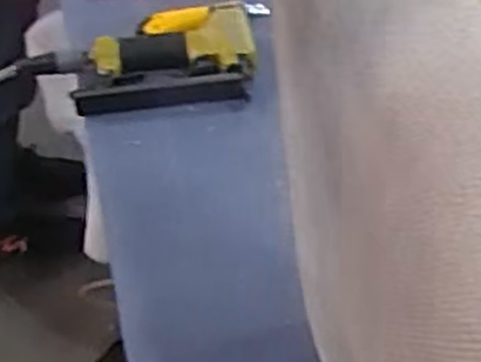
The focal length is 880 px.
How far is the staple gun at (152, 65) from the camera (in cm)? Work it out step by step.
Edges: (70, 95), (254, 74)
Actual span ≈ 19.7 cm
Span in the image = √((254 - 70)² + (95 - 74)²) = 185 px
Depth = focal length × actual span / span in the image = 880 × 19.7 / 185 = 93.7 cm
